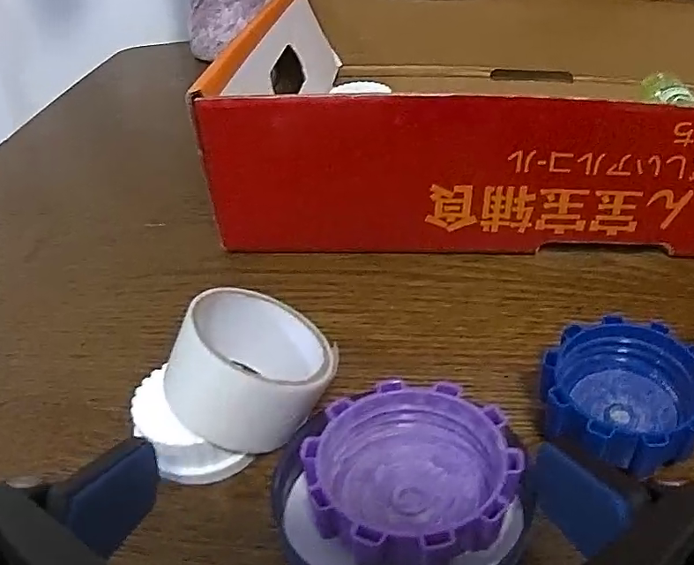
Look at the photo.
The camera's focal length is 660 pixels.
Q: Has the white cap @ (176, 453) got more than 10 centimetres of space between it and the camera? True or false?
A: True.
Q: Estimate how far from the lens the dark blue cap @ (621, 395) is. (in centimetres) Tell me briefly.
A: About 18.6 centimetres from the camera.
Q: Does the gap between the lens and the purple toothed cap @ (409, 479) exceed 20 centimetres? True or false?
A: False.
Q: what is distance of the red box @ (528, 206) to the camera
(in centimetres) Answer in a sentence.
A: It's 24.5 centimetres away.
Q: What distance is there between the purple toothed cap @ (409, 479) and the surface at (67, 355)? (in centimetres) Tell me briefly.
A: Looks like 14.4 centimetres.
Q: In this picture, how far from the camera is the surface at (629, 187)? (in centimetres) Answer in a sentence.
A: I'd say 23.4 centimetres.
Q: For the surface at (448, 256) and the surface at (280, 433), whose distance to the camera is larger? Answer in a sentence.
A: That would be the surface at (448, 256).
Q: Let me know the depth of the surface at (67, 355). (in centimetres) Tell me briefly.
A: Looks like 23.0 centimetres.
